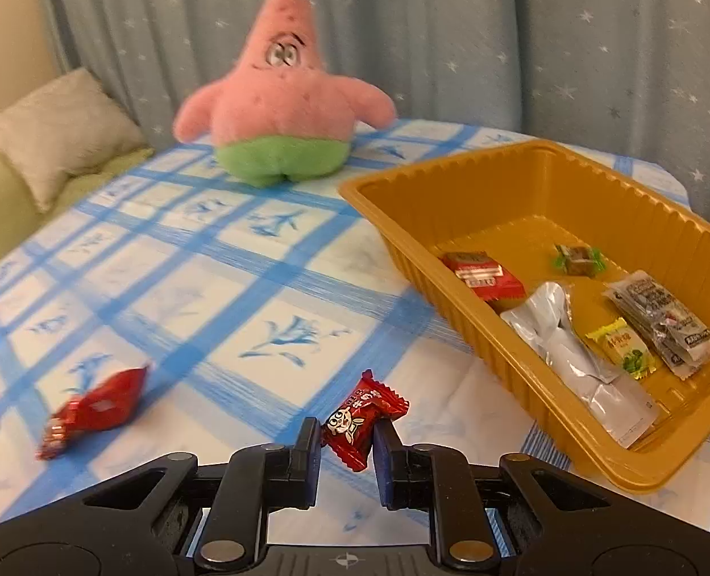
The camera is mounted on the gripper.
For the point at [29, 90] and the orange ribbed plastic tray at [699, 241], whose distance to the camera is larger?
The point at [29, 90].
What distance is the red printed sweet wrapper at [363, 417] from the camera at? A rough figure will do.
Roughly 139 mm.
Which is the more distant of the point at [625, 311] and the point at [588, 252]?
The point at [588, 252].
